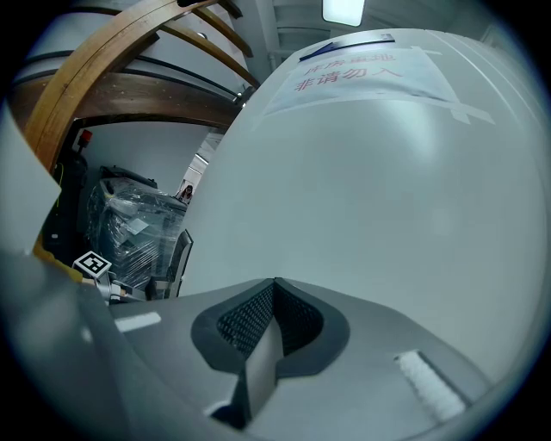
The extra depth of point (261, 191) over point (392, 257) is 0.09 m.
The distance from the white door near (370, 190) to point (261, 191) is 0.11 m.
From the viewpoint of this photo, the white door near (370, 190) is 0.09 m away.
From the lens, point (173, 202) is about 0.83 m away.
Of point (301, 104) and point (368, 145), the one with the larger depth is point (301, 104).
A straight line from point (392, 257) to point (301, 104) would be 0.23 m long.
